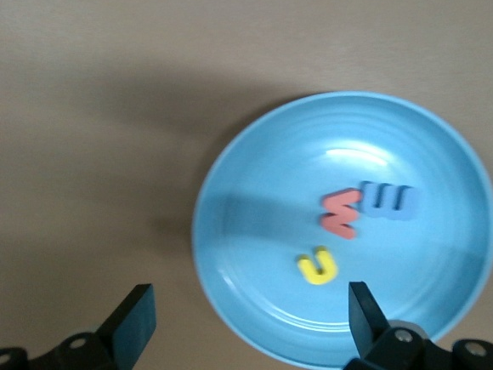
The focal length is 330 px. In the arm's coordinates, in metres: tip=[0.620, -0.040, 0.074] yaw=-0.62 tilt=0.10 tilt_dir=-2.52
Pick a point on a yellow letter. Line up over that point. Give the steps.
Yellow letter: at (318, 266)
Spot straight below the gripper: (260, 230)
Offset right in the image ~ 0.042 m
Offset up in the image ~ -0.030 m
Image right, in the arm's axes = (cos(yaw), sin(yaw)) = (cos(-0.62), sin(-0.62)) = (0.814, -0.581)
Image up, in the arm's axes = (-sin(yaw), cos(yaw)) = (0.581, 0.814)
Move = offset right * image right + offset up * image up = 0.042 * (0.814, -0.581) + (-0.030) * (0.581, 0.814) = (0.017, -0.049) m
Goal = tip + move = (0.620, -0.040) + (0.017, -0.049) = (0.637, -0.089) m
Length of the move = sqrt(0.017**2 + (-0.049)**2) = 0.052 m
Lined up already (within 0.02 m)? 0.052 >= 0.02, so no
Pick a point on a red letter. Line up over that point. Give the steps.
Red letter: at (341, 212)
Spot straight below the gripper: (260, 230)
Offset right in the image ~ 0.057 m
Offset up in the image ~ 0.013 m
Image right, in the arm's axes = (cos(yaw), sin(yaw)) = (cos(-0.62), sin(-0.62)) = (0.814, -0.581)
Image up, in the arm's axes = (-sin(yaw), cos(yaw)) = (0.581, 0.814)
Move = offset right * image right + offset up * image up = 0.057 * (0.814, -0.581) + 0.013 * (0.581, 0.814) = (0.054, -0.023) m
Goal = tip + move = (0.620, -0.040) + (0.054, -0.023) = (0.674, -0.063) m
Length of the move = sqrt(0.054**2 + (-0.023)**2) = 0.059 m
Lined up already (within 0.02 m)? 0.059 >= 0.02, so no
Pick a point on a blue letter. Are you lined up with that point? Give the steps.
Blue letter: at (387, 201)
Spot straight below the gripper: (260, 230)
Offset right in the image ~ 0.089 m
Offset up in the image ~ 0.020 m
Image right, in the arm's axes = (cos(yaw), sin(yaw)) = (cos(-0.62), sin(-0.62)) = (0.814, -0.581)
Image up, in the arm's axes = (-sin(yaw), cos(yaw)) = (0.581, 0.814)
Move = offset right * image right + offset up * image up = 0.089 * (0.814, -0.581) + 0.020 * (0.581, 0.814) = (0.084, -0.035) m
Goal = tip + move = (0.620, -0.040) + (0.084, -0.035) = (0.704, -0.075) m
Length of the move = sqrt(0.084**2 + (-0.035)**2) = 0.091 m
Lined up (within 0.02 m)? 0.091 >= 0.02, so no
